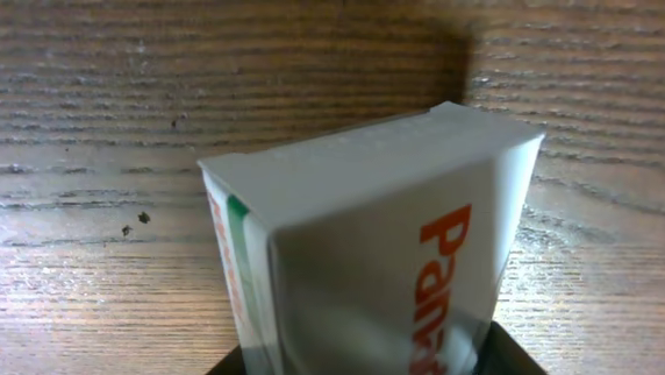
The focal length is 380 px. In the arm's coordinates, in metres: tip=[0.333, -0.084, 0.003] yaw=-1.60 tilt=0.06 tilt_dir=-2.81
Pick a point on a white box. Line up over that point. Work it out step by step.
White box: pixel (366, 214)
Where the gripper would land: (355, 307)
Error right in the image ≈ 0.001 m
Error up in the image ≈ 0.049 m
Image right, in the arm's axes = (cos(yaw), sin(yaw)) = (cos(-1.60), sin(-1.60)) = (-0.029, -1.000)
Image up, in the arm's axes = (-sin(yaw), cos(yaw)) = (1.000, -0.029)
Move = error right × image right + error up × image up = 0.001 × (-0.029, -1.000) + 0.049 × (1.000, -0.029) = (0.049, -0.002) m
New position = tip + move = (0.333, -0.084) + (0.049, -0.002) = (0.382, -0.086) m
Distance to move = √(0.049² + (-0.002)²) = 0.049 m
Lined up before the move (within 0.02 m)? 0.049 ≥ 0.02, so no
